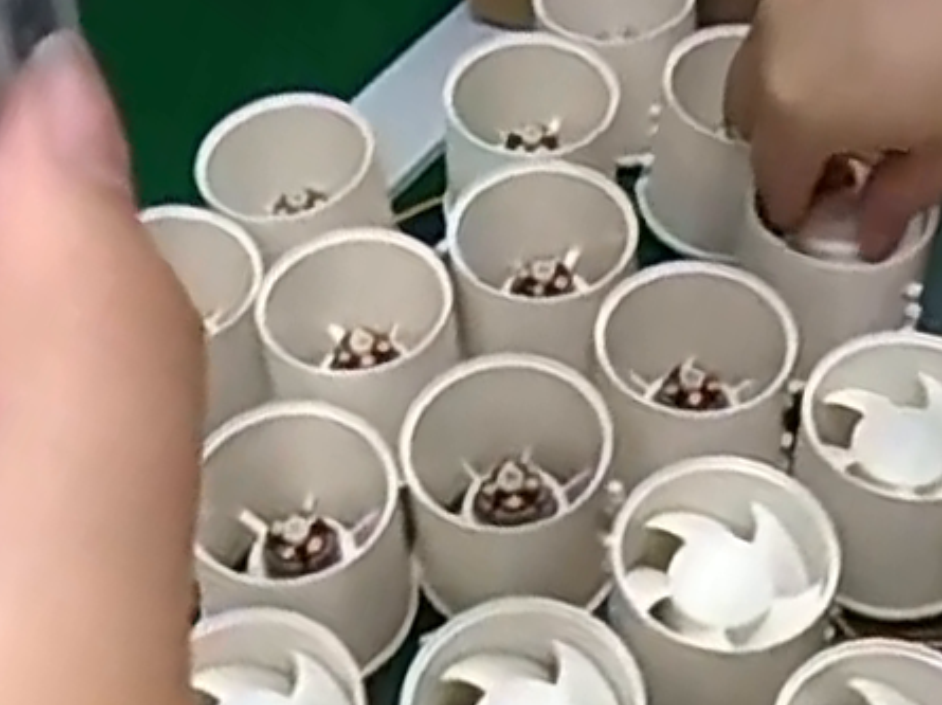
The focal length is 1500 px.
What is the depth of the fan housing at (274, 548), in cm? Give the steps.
Edges: (363, 420), (365, 675)
Physical span ≈ 6.4 cm
Apparent span = √((365 − 363)² + (675 − 420)²) = 255 px
Distance from the camera = focal length × physical span / apparent span = 1500 × 6.4 / 255 = 37.6 cm
